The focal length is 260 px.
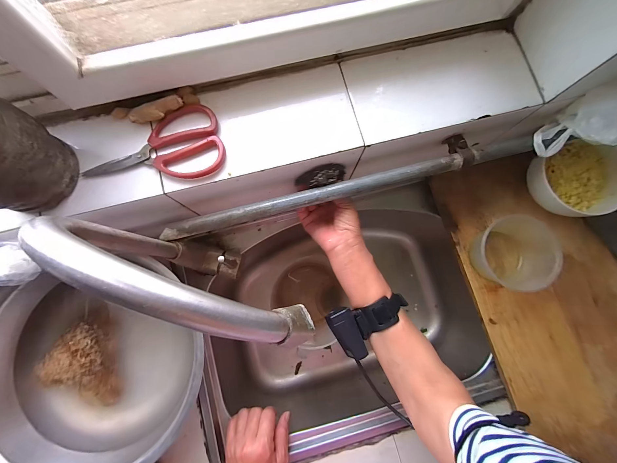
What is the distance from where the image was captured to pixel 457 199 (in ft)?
1.566

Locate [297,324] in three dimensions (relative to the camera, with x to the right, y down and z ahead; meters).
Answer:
(-0.007, 0.059, 0.166)

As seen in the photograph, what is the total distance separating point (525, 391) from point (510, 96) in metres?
0.453

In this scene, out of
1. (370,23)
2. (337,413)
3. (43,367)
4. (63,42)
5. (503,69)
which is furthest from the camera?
(337,413)

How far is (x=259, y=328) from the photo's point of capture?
0.137m

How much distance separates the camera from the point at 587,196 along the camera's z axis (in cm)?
41.4

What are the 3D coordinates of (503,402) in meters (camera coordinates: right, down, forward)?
(0.327, 0.286, 0.436)

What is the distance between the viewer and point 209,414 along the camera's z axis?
1.399ft

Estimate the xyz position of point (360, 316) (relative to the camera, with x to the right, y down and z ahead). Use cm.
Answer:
(7.0, 11.5, 35.3)

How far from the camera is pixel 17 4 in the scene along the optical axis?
208 millimetres

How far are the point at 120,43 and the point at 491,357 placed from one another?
671 millimetres

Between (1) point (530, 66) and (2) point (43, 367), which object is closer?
(1) point (530, 66)

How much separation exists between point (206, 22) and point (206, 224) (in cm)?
21.8

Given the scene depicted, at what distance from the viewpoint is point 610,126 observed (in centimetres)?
30.7

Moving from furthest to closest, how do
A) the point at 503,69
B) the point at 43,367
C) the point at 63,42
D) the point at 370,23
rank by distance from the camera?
the point at 43,367, the point at 503,69, the point at 370,23, the point at 63,42

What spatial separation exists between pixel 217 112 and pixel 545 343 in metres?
0.622

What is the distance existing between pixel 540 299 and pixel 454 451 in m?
0.327

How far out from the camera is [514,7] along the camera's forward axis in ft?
1.100

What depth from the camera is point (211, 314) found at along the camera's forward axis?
0.385 feet

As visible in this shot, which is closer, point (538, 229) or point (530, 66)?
point (530, 66)

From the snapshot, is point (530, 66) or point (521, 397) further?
point (521, 397)

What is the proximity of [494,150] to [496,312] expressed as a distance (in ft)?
0.882

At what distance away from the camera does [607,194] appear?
418 mm
